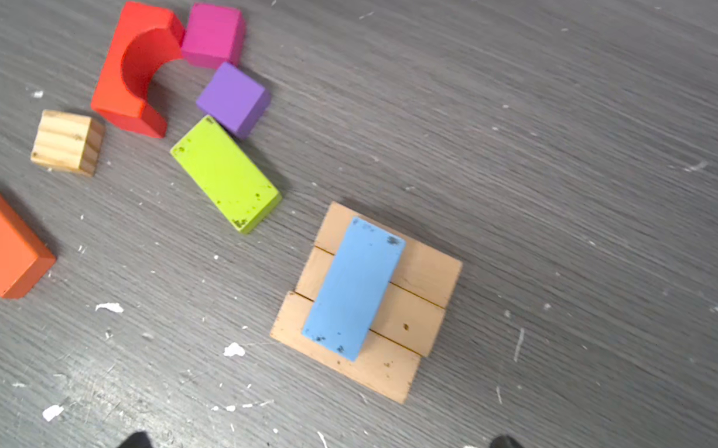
How far would I have to move to get from the blue block at x=352, y=289 to the lime block at x=226, y=173 in a straight line?
A) 13.5 centimetres
B) 9.1 centimetres
C) 6.1 centimetres
B)
camera-to-worktop at x=636, y=119 minus camera-to-spot at pixel x=311, y=332?
A) 10.1 centimetres
B) 2.9 centimetres
C) 5.4 centimetres
C)
Guess how far the lime block at x=226, y=173 is from the lens.
A) 8.3 centimetres
B) 20.9 centimetres
C) 13.2 centimetres
B)
Find out if the spot at pixel x=649, y=37 is farther than 12 centimetres from the camera
A) No
B) Yes
B)
By what amount is the spot at pixel x=75, y=100 deeper than the blue block at x=352, y=289?
A) 3.8 centimetres
B) 2.5 centimetres
A)
Between the spot at pixel x=393, y=92 and the worktop at x=636, y=119, how far is it?
A) 4.9 centimetres
B) 13.9 centimetres
C) 23.2 centimetres
D) 8.3 centimetres
B)
Does the spot at pixel x=102, y=423 fall at a range of less than 9.2 centimetres from the camera?
A) Yes
B) No
B)
